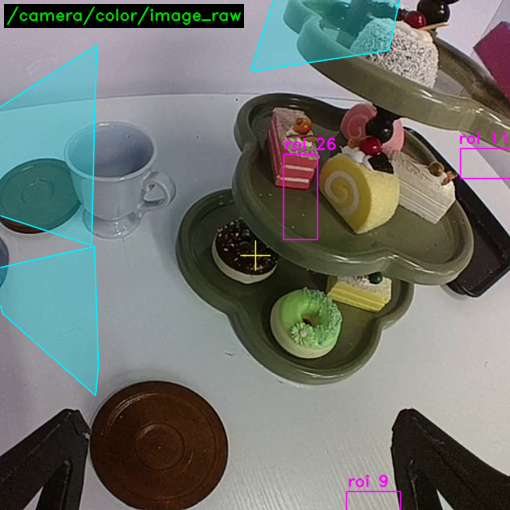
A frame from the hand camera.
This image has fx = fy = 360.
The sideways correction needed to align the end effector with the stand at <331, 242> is 6.2 cm to the right.
